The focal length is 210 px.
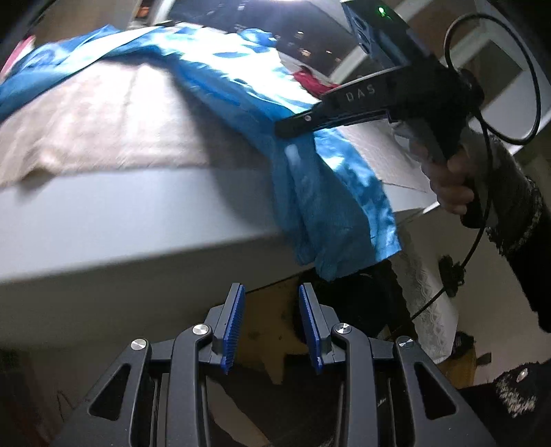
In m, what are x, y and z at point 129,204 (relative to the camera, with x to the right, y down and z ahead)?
(-0.100, -0.019, 0.122)

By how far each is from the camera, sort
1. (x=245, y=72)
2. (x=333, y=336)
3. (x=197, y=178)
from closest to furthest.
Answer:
(x=333, y=336) → (x=197, y=178) → (x=245, y=72)

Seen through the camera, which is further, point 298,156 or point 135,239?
point 298,156

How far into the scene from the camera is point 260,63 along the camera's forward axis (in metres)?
0.342

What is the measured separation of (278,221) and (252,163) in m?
0.067

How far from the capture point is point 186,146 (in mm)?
172

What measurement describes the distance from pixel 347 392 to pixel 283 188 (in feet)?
0.528

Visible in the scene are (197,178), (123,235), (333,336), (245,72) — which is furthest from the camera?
(245,72)

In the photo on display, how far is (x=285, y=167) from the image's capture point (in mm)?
180

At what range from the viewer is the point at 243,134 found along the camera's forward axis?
220mm

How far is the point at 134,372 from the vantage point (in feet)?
0.159

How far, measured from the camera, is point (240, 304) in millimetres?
106

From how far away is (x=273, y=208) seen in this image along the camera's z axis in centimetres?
19.1

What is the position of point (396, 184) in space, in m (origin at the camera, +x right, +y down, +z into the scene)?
(0.350, -0.133, 0.517)

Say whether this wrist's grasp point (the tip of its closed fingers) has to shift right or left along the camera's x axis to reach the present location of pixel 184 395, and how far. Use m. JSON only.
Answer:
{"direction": "left", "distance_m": 0.026}

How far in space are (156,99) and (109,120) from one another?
6.7 cm

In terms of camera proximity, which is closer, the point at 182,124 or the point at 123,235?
the point at 123,235

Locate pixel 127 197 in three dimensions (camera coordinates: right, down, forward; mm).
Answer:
(-102, -23, 123)

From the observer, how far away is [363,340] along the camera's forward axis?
6.8 centimetres

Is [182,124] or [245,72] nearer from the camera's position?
[182,124]

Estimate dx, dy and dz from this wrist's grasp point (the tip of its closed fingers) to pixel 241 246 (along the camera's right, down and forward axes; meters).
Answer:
(-0.025, -0.023, 0.037)

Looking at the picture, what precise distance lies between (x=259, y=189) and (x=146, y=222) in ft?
0.346

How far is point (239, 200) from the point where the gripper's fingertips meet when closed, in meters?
0.081

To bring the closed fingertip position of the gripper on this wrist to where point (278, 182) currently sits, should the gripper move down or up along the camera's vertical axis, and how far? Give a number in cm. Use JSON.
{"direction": "up", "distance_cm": 7.7}

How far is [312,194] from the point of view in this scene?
174 millimetres

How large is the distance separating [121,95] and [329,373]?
0.991ft

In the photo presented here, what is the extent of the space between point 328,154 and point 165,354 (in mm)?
215
